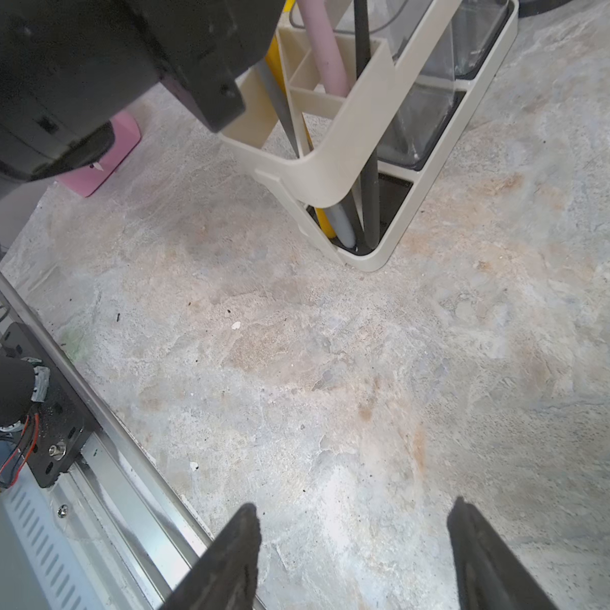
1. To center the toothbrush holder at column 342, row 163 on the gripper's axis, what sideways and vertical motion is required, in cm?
It's 0.8 cm to the left and 7.8 cm up in the gripper's frame.
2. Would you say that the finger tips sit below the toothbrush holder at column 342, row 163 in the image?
Yes.
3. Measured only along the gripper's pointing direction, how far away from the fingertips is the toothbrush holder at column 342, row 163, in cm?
Something like 13.1 cm.
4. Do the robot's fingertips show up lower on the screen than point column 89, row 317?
Yes.
